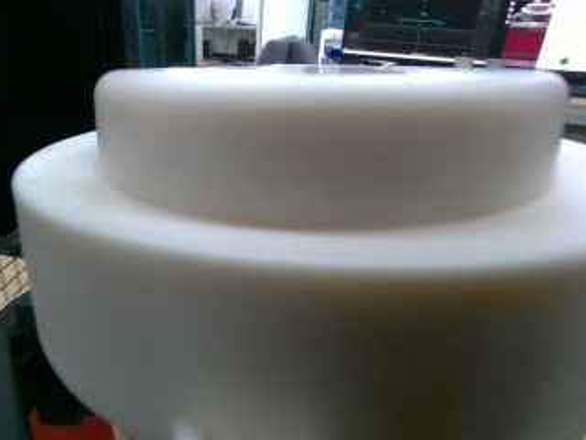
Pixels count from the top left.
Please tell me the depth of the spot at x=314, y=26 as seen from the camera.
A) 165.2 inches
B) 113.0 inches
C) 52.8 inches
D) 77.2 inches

A

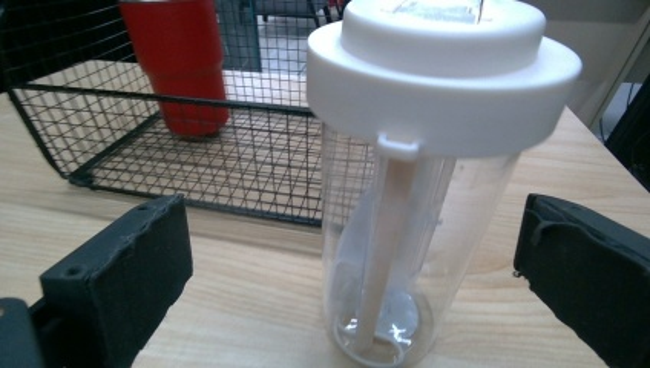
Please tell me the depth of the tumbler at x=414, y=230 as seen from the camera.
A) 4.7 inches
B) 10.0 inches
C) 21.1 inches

A

